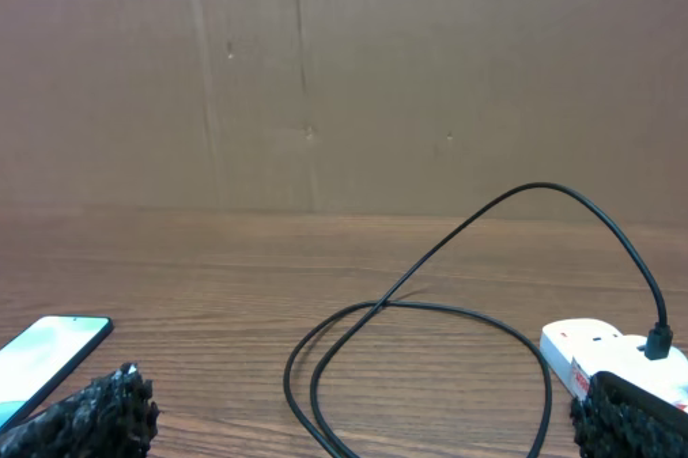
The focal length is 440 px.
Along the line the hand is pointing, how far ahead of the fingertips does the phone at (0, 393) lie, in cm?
17.7 cm

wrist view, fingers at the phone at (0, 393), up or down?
Down

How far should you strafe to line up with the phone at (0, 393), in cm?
28.4 cm left

